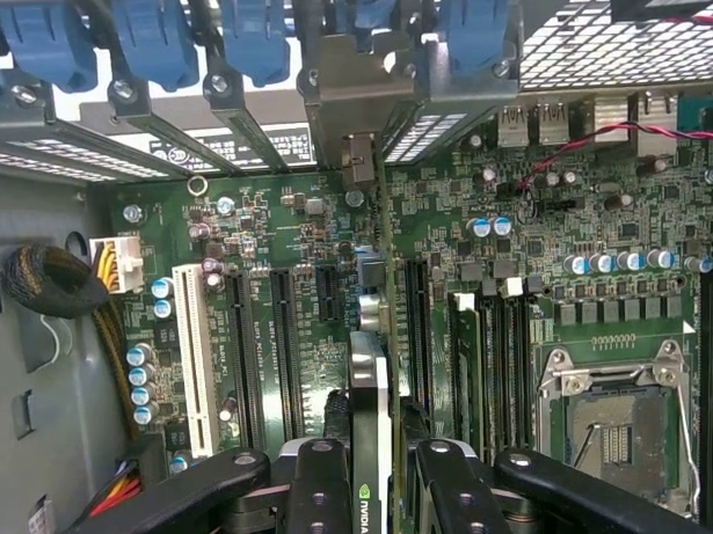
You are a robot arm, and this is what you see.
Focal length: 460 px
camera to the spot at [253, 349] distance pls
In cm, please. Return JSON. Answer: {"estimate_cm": 21.2}
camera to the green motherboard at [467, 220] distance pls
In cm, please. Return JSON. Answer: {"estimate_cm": 21.3}
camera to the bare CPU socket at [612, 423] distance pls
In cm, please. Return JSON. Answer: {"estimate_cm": 22.3}
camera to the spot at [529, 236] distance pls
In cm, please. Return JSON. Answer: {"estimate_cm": 21.5}
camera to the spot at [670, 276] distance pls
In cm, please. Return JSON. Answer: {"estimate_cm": 22.0}
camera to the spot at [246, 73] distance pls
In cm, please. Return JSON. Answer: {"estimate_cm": 9.0}
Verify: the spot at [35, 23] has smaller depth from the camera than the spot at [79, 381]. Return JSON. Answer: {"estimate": true}
